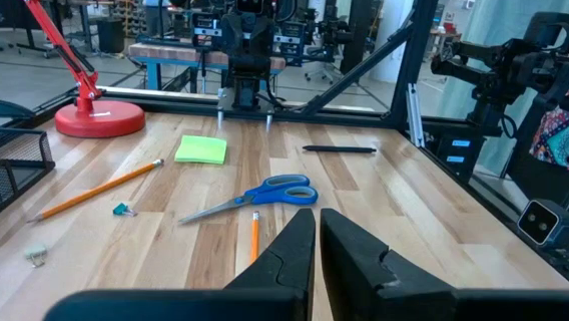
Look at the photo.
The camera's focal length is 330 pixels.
the depth at point (449,269)? Use mm.
=> 340 mm
Which of point (348,296) and point (275,130) is the camera farther from?
=> point (275,130)
Give me the range from the camera to point (54,120). Use mm.
=> 612 mm
